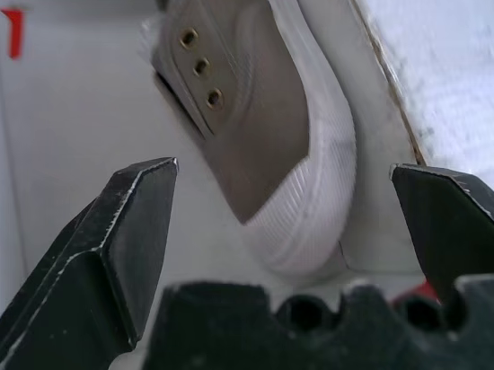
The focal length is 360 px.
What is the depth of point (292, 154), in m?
0.123
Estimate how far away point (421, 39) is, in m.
0.126
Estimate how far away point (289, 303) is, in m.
0.054
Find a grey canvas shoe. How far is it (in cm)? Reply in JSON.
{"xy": [241, 64], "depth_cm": 13.7}
